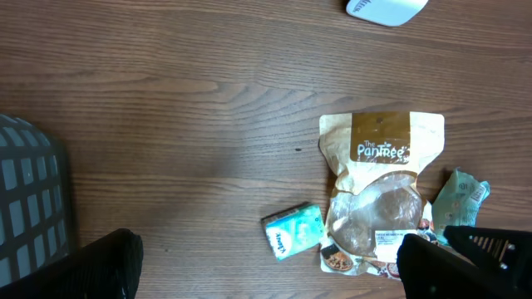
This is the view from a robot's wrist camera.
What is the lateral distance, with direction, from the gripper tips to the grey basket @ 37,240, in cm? Left by 20.0 cm.
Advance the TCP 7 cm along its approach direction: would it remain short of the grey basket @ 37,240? Yep.
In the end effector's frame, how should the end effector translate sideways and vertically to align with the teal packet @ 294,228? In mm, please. Right by 34 mm, down by 171 mm.
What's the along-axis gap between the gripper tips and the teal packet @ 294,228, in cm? 19.7 cm.
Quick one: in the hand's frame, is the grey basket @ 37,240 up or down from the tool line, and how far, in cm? Down by 10.1 cm.
